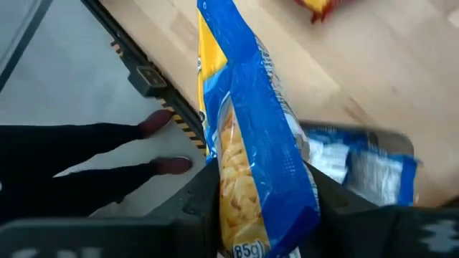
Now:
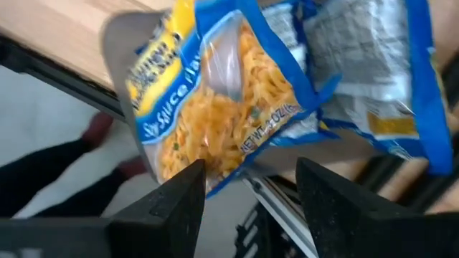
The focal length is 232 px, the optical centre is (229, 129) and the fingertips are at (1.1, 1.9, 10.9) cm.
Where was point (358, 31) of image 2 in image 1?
[377, 177]
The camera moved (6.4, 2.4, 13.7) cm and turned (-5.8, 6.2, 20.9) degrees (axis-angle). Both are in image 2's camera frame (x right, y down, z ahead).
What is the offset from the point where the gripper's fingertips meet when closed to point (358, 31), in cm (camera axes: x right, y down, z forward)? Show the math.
In image 1: (377, 177)
Lens distortion: small
With the camera's turn undone = (377, 177) rotated by (5.8, -6.2, -20.9) degrees = (346, 104)
Shift in y = 104 − 31 = 73 px
Pixels from centre = 104 − 129 = -25 px
Depth = (focal length × move down − pixels from centre × move ahead) / shift = (232 × 2.4 − (-25) × 13.7) / 73 = (556.8 − (-342.5)) / 73 = 899.3 / 73 = 12.3 cm
Right of the camera = (x − centre x) × depth / focal length = (358 − 229) × 12.3 / 232 = 6.8 cm
Down from the camera = (y − centre y) × depth / focal length = (31 − 129) × 12.3 / 232 = -5.2 cm
From the fingertips = (right, down, depth) − fingertips = (6.8, -5.2, 12.3) − (1.1, 1.9, 10.9) = (5.7, -7.1, 1.4) cm
Between the fingers? no
